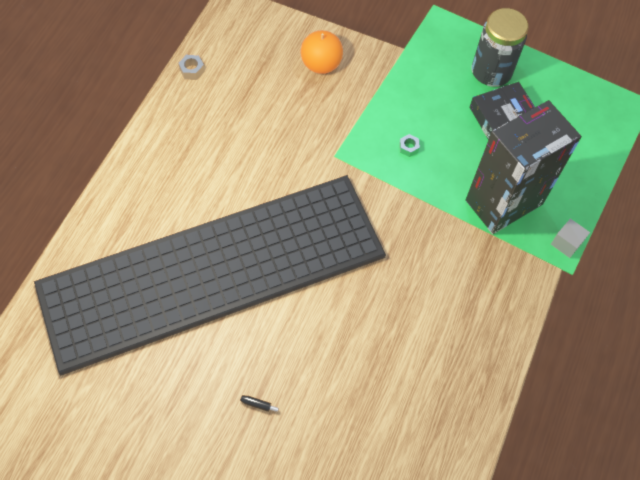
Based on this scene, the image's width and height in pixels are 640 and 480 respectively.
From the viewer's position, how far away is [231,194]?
3.605 ft

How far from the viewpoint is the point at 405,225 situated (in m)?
1.084

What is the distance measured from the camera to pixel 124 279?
1.022 metres

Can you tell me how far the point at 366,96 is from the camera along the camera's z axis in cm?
117.6

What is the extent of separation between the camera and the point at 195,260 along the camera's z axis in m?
1.036

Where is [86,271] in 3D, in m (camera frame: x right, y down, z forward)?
(-0.299, 0.040, 1.029)

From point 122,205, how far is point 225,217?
14.4cm

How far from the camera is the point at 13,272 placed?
186.1 centimetres

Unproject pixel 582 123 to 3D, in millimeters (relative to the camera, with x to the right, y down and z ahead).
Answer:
(379, -168, 1162)

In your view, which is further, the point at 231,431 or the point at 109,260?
the point at 109,260

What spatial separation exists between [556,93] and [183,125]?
547mm

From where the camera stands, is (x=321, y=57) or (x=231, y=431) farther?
(x=321, y=57)

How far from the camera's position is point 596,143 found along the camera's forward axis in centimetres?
114.8

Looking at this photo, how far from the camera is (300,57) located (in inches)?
47.40

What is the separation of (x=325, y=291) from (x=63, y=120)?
126.0 cm

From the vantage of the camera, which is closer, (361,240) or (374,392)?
(374,392)

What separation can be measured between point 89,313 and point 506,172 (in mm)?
540
